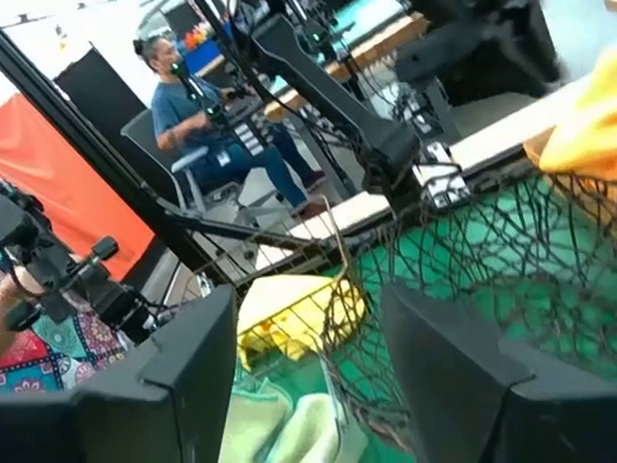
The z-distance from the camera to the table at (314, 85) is 59.8 cm.
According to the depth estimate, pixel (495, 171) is 67.1 cm from the camera.
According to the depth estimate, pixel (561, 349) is 41.4 cm from the camera.
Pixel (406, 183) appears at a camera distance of 62.8 cm.
